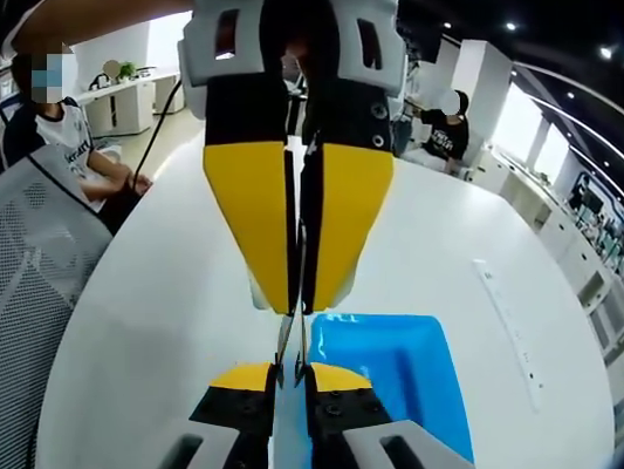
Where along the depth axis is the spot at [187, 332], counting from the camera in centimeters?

Its depth is about 19.1 cm.

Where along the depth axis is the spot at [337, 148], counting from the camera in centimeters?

Its depth is about 6.4 cm.

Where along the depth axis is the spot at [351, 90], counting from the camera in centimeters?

Its depth is about 6.5 cm.

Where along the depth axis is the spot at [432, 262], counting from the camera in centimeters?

Its depth is about 35.2 cm.

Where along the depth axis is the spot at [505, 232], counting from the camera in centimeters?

Its depth is about 54.5 cm.

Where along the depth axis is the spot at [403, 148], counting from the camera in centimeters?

Its depth is about 213.0 cm.

